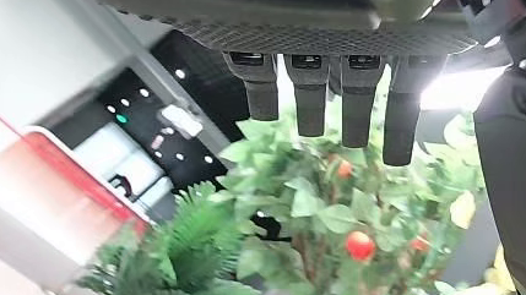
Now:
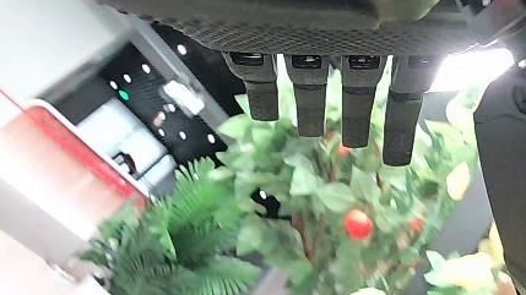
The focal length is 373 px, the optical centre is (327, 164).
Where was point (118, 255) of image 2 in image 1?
[116, 280]
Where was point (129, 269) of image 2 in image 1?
out of view
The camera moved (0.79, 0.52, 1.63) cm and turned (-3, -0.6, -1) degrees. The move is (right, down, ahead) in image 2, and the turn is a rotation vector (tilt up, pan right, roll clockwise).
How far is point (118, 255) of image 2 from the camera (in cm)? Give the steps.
Same point in image 1: (116, 280)
Lens distortion: small
Corrected for the turn = (116, 280) rotated by (3, 0.6, 1) degrees = (122, 255)
Disparity in x = 122 - 118 = 4 px, too small to triangulate
Estimated depth ≈ 117.9 cm
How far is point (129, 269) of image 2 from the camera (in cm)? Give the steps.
Same point in image 1: out of view, so can't triangulate
Estimated depth ≈ 117.6 cm
